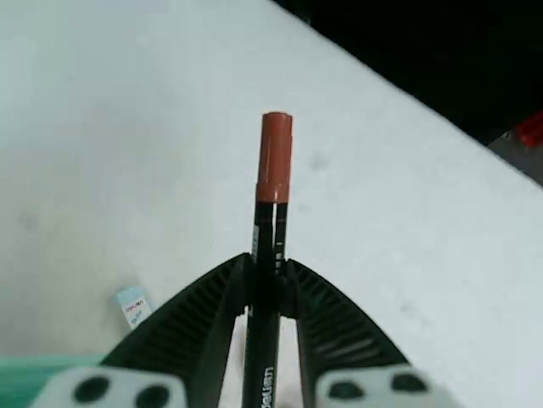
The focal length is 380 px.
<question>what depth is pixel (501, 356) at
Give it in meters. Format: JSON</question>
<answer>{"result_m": 0.310}</answer>
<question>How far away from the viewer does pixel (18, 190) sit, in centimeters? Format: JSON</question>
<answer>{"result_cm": 27.1}</answer>
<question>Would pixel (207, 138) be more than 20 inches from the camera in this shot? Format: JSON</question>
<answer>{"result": false}</answer>
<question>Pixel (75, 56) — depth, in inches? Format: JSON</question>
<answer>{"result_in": 11.8}</answer>
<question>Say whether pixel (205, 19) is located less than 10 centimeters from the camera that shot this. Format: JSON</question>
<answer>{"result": false}</answer>
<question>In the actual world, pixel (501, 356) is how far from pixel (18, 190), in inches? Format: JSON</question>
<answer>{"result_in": 15.3}</answer>
